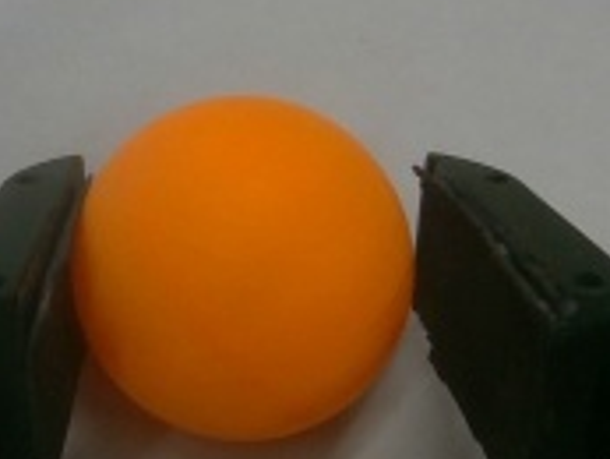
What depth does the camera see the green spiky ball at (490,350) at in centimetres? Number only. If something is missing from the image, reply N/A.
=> N/A
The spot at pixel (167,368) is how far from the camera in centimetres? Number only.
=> 7.4
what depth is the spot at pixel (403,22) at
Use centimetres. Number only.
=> 14.7
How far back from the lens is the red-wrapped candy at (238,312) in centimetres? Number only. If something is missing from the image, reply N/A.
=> N/A
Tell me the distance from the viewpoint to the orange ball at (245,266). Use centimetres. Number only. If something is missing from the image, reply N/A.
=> 6.9
